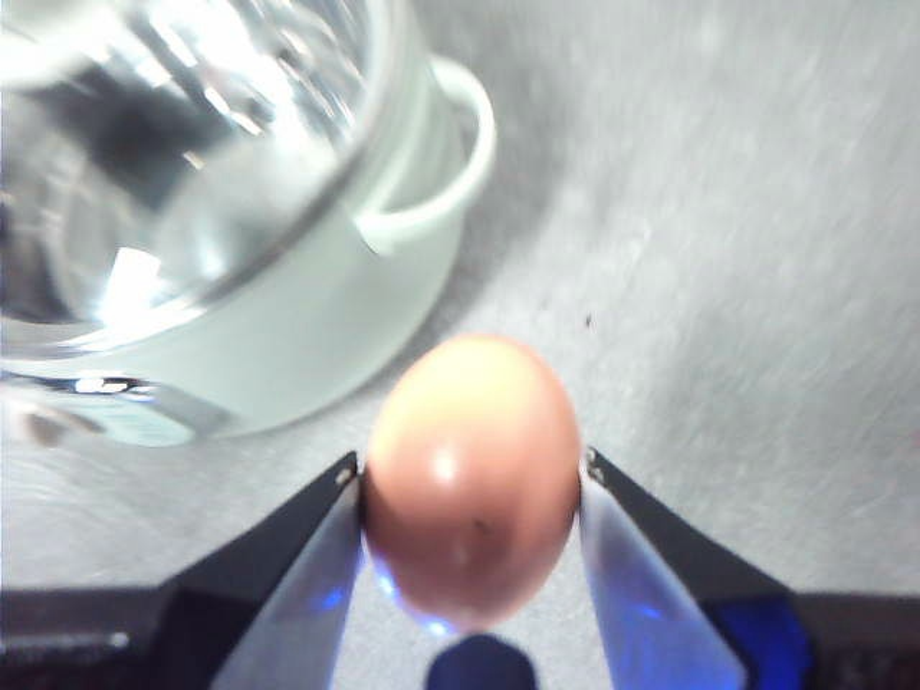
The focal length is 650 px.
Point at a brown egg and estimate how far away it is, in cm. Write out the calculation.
Pixel: (470, 477)
Edge pixels: (472, 337), (472, 630)
Span in the image = 630 - 337 = 293 px
Actual span ~ 5.4 cm
Depth = focal length * actual span / span in the image = 650 * 5.4 / 293 = 12.0 cm
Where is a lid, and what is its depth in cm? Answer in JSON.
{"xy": [177, 135], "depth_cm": 37.6}
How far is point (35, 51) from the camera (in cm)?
21.3
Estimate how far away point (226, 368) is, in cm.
24.7
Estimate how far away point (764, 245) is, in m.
0.33
